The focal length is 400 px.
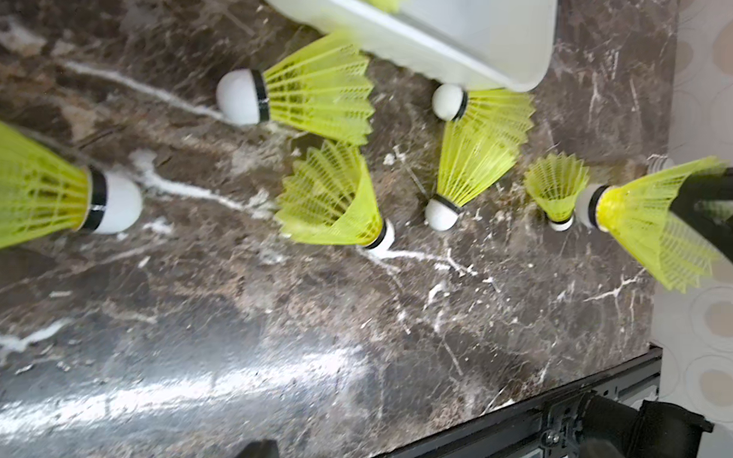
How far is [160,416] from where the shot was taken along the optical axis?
9.37 inches

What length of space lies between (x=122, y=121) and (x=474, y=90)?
0.772ft

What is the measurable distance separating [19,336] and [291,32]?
20.1 centimetres

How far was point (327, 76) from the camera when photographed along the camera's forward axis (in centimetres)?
22.8

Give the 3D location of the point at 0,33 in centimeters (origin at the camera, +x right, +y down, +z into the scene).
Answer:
(-15.1, -7.7, 19.5)

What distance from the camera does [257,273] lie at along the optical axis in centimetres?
26.2

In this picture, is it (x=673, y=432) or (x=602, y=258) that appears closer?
(x=673, y=432)

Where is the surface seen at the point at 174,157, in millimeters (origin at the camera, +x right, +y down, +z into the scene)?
(-100, -35, 233)

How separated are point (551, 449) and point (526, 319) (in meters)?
0.161

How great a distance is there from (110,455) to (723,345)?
2.762ft

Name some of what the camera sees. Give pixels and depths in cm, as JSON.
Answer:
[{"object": "held shuttlecock", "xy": [635, 220], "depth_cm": 20.0}]

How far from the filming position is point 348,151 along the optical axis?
25.9cm

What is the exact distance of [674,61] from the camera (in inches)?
25.21

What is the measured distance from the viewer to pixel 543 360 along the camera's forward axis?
1.492 ft

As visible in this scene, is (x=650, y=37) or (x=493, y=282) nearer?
(x=493, y=282)

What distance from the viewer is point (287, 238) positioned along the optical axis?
0.271m

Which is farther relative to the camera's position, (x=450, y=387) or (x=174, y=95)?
(x=450, y=387)

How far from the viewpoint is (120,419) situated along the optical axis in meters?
0.228
